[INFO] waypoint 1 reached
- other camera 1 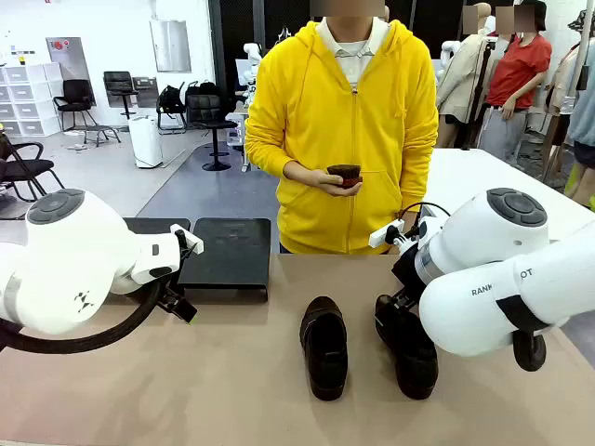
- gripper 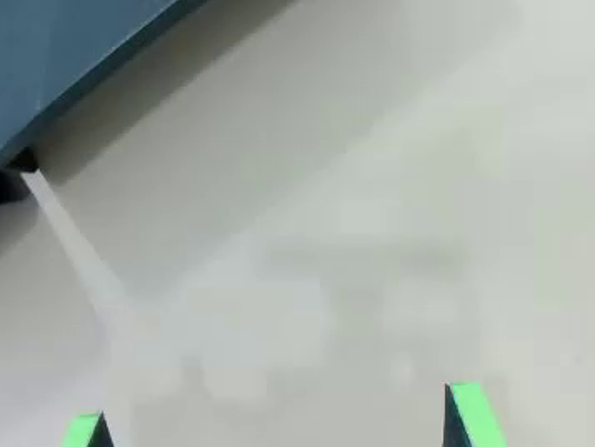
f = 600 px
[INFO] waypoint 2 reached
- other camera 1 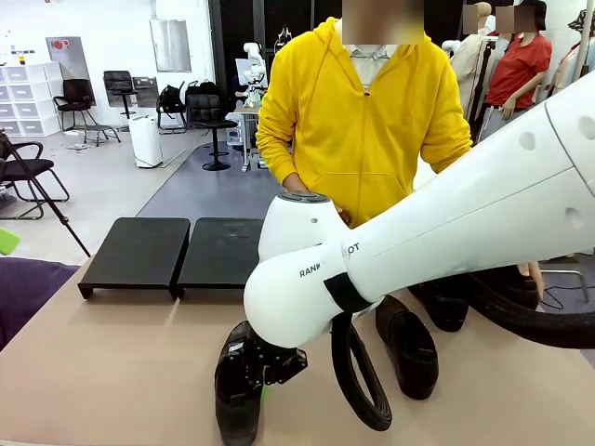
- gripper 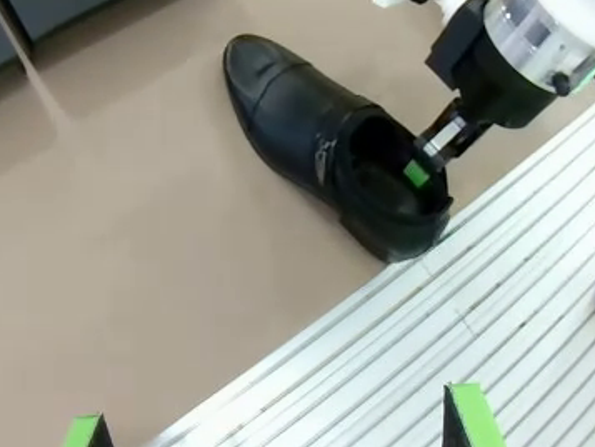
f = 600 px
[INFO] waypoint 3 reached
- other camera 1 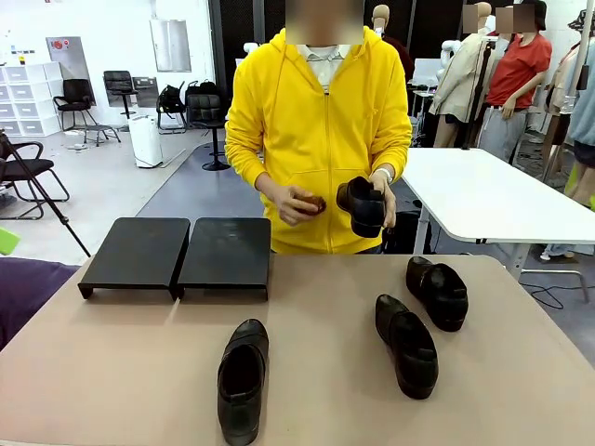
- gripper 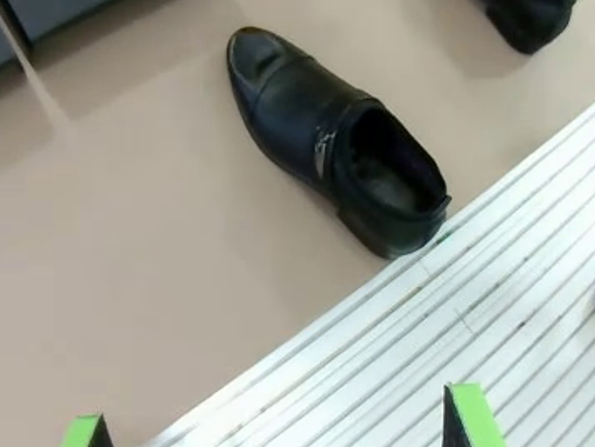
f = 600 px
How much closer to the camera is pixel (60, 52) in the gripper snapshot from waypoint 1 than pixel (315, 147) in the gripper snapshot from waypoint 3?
32.0 cm

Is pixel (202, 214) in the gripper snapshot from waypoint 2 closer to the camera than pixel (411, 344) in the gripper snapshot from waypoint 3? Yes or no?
yes

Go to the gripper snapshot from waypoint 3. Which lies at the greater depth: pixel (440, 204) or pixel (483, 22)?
pixel (483, 22)

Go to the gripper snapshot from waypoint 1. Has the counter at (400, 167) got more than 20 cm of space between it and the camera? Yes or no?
yes

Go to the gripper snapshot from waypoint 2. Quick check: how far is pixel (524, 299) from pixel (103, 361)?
roughly 52.6 cm

